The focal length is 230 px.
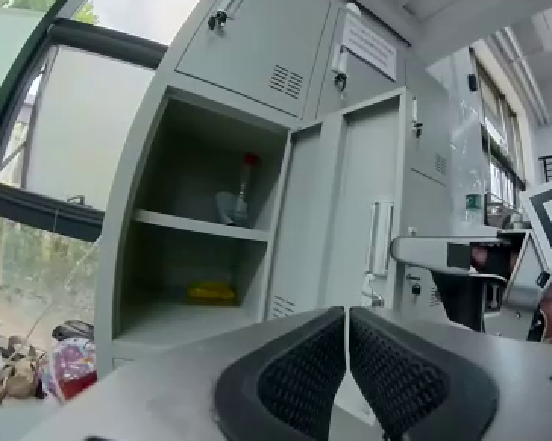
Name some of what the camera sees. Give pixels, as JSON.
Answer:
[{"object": "open locker", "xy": [193, 234]}]

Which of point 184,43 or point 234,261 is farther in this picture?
point 234,261

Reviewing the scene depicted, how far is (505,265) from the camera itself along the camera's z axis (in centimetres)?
12.1

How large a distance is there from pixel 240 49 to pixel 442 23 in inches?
67.54

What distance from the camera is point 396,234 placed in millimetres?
220

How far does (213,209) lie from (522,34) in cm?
543.8

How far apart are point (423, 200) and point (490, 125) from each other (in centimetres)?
394.9

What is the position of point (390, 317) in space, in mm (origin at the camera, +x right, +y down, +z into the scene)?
(48, 45, 90)

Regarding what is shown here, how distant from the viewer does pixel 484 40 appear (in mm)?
2131

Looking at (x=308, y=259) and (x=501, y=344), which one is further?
(x=308, y=259)

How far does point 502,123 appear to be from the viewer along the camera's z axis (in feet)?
9.546

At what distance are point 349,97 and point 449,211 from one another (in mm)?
525

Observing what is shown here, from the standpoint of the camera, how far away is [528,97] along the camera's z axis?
2.761 metres

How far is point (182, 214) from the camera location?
0.696 metres

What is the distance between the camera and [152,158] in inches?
17.39

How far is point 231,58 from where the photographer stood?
0.395m

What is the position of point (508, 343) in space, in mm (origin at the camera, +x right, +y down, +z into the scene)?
(75, 46, 48)

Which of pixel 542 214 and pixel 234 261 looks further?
pixel 234 261
